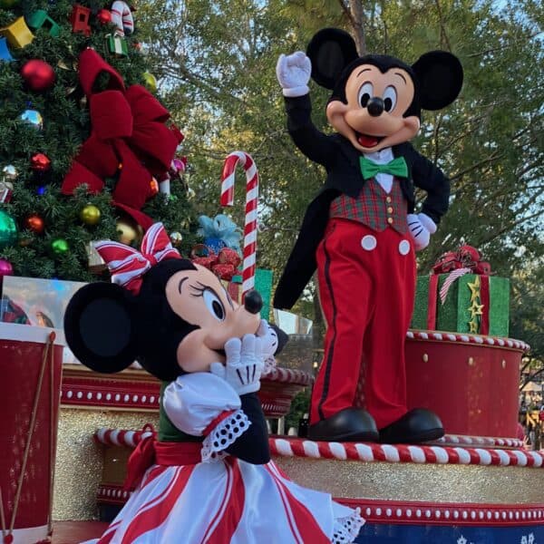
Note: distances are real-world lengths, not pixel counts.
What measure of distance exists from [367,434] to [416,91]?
1485 millimetres

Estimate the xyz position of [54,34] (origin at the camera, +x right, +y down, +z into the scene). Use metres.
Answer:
(-1.05, -1.14, 4.27)

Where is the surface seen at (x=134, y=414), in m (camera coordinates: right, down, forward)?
(-0.56, 0.58, 3.62)

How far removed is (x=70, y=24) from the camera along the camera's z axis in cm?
439

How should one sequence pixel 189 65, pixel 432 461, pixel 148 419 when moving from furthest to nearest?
pixel 189 65 → pixel 148 419 → pixel 432 461

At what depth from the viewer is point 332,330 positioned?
3432mm

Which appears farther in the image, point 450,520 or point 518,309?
point 518,309

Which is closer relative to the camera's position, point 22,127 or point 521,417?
point 22,127

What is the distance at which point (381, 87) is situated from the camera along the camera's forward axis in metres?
3.62

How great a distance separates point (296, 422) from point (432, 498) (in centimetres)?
722

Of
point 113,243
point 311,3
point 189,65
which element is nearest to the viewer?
point 113,243

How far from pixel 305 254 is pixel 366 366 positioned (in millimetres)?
536

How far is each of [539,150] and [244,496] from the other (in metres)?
9.37

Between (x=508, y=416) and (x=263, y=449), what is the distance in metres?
2.07

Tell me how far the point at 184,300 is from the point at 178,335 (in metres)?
0.11

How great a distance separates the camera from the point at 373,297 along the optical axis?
3514 mm

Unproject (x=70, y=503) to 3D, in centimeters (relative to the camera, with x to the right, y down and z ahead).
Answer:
(-79, 90, 346)

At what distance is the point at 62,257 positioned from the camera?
397cm

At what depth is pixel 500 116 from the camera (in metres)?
10.7

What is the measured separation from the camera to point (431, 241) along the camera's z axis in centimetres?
1084

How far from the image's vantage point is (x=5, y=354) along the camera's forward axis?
96.0 inches

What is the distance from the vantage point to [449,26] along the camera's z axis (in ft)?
33.7

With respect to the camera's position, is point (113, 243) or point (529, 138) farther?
point (529, 138)
